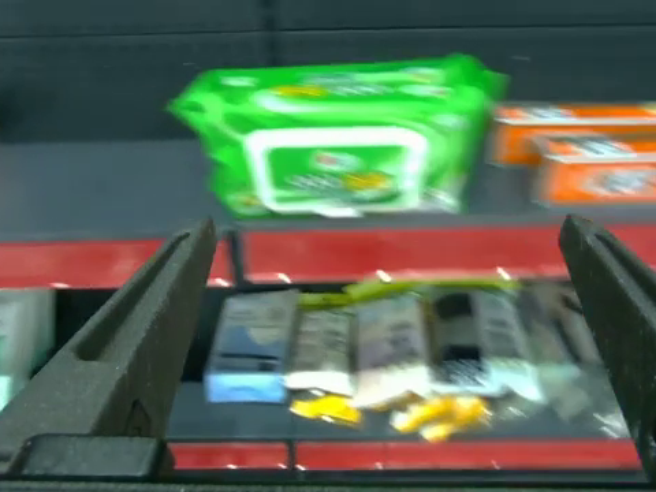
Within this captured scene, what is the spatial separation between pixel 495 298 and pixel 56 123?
66.7cm

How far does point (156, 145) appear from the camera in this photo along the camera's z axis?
458 millimetres

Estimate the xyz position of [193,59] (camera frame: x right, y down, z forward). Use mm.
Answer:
(-168, -234, 560)

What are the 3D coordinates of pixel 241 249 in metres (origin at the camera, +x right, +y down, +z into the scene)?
(-0.068, 0.003, 0.355)

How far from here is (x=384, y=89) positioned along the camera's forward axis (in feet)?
0.972

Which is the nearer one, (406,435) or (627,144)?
(627,144)

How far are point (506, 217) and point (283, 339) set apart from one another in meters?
0.483

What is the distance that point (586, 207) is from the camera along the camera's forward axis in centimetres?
35.8

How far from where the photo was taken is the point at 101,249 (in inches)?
14.30

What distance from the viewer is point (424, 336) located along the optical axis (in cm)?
69.4

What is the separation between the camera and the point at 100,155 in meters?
0.449

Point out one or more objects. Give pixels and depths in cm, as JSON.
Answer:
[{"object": "green wipes pack", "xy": [339, 129], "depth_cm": 28.8}]

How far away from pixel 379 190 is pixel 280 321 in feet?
1.607

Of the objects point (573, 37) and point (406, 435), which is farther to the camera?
point (406, 435)

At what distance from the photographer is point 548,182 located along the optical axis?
1.141 feet

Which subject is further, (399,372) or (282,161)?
(399,372)

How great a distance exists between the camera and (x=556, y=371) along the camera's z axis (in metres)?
0.708

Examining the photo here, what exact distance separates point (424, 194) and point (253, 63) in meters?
0.338
